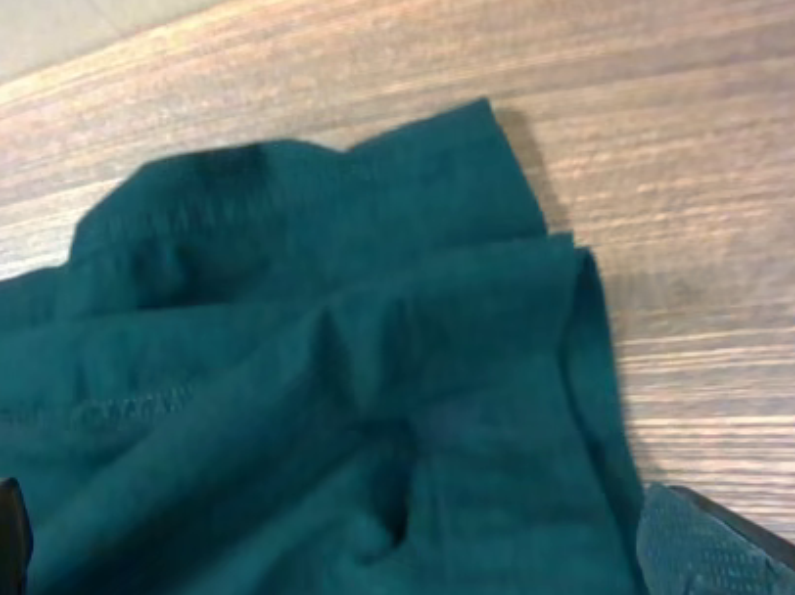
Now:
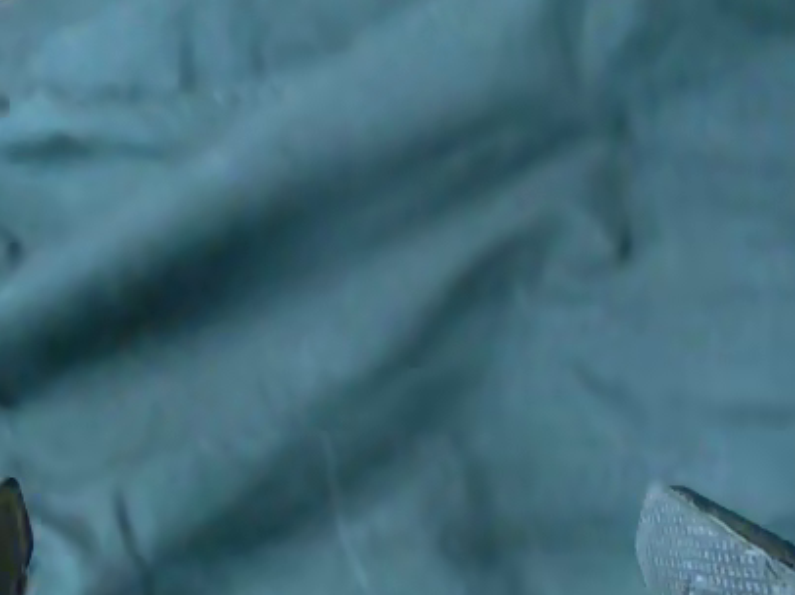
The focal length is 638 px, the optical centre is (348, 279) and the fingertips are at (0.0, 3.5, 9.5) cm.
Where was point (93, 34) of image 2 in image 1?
[5, 355]
